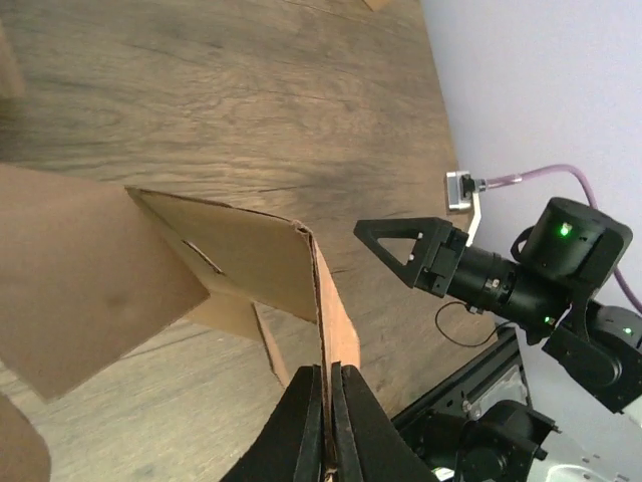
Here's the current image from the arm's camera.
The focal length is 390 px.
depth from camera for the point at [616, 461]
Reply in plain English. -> Depth: 64.8 centimetres.
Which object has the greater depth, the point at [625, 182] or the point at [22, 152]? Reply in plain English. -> The point at [625, 182] is deeper.
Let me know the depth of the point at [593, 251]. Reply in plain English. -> Roughly 31.6 centimetres from the viewpoint.
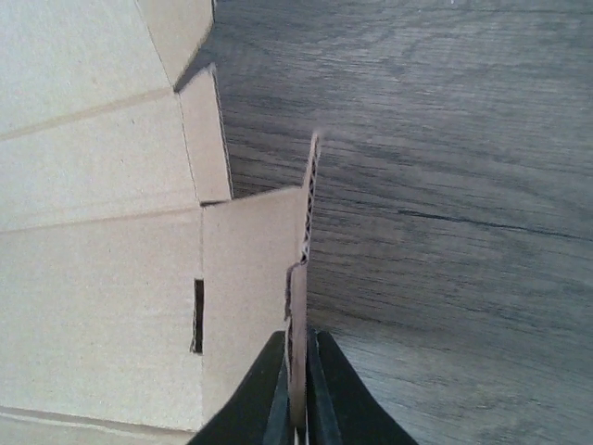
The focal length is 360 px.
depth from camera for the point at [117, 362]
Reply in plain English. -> Depth: 18.6 centimetres.
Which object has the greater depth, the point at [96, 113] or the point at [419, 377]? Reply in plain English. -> The point at [96, 113] is deeper.
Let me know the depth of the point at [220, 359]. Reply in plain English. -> Roughly 17.1 centimetres from the viewpoint.
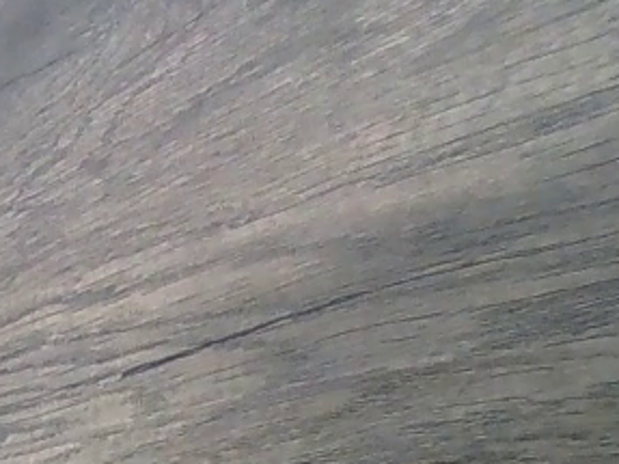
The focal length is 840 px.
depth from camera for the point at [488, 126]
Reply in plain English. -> Depth: 19.4 centimetres.
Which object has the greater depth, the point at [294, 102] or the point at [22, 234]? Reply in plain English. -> The point at [22, 234] is deeper.
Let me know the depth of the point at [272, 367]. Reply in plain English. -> Roughly 20.1 centimetres from the viewpoint.
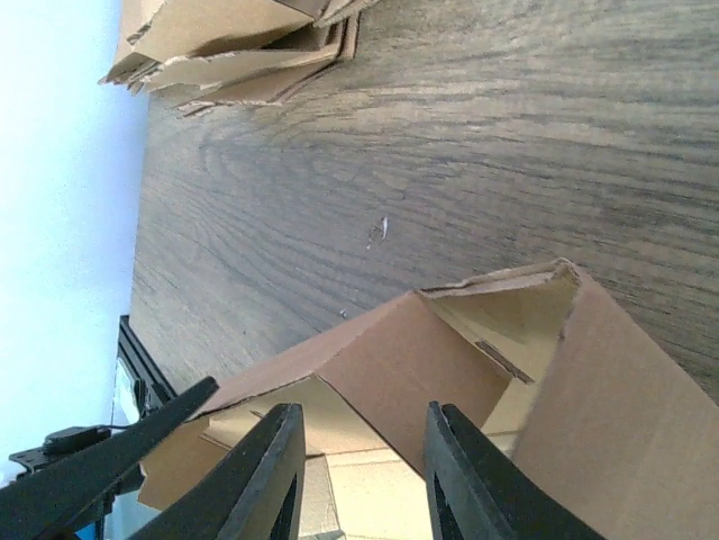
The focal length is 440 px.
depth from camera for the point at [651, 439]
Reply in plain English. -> Depth: 10.4 centimetres.
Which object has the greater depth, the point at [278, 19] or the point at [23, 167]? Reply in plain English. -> The point at [23, 167] is deeper.
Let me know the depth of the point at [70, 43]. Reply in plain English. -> Roughly 57.7 centimetres from the viewpoint.
